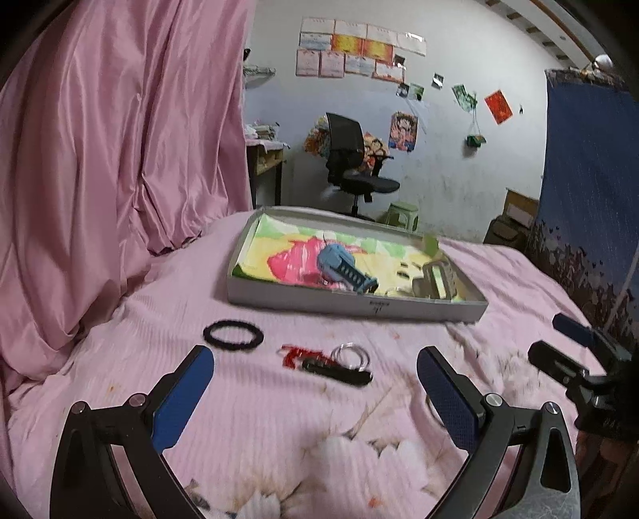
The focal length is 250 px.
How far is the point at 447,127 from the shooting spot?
1694 mm

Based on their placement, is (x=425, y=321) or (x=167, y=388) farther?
(x=425, y=321)

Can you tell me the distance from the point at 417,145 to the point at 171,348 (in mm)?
2291

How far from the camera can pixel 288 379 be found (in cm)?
16.5

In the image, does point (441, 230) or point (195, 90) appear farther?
point (441, 230)

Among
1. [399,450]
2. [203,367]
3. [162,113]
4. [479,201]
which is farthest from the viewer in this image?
[479,201]

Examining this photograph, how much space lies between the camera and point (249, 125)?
4.616 ft

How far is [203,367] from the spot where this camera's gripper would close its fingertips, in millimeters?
61

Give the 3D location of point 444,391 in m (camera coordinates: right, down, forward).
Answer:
(0.047, 0.042, 0.075)

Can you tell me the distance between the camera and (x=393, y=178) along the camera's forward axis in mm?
1978

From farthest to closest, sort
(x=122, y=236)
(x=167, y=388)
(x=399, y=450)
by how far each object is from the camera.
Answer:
(x=122, y=236)
(x=399, y=450)
(x=167, y=388)

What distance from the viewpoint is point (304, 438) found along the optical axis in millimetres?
123

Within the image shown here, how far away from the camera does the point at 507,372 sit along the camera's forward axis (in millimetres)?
201

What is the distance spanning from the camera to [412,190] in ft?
6.640

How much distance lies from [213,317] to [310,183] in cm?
198.6

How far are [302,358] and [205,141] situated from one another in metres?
0.940

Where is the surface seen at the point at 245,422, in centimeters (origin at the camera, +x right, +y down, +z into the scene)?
(-4.3, 8.9, 12.7)

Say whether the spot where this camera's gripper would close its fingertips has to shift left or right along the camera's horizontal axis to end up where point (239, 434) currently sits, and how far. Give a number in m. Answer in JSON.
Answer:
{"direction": "left", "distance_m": 0.044}

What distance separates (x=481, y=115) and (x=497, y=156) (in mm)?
454

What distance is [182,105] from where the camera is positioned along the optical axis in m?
0.649

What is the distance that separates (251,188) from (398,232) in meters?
0.694

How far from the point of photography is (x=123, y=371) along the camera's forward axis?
0.138 meters

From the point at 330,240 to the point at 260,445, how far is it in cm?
35.9

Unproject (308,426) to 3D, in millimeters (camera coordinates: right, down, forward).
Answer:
(-5, 92, 131)

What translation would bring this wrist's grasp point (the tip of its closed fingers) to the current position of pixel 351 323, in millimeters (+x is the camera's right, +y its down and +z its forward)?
(38, 13, 123)

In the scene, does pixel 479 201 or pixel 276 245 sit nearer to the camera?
pixel 276 245

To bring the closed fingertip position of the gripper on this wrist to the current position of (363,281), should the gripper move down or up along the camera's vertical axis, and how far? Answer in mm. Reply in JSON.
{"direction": "up", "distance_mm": 31}
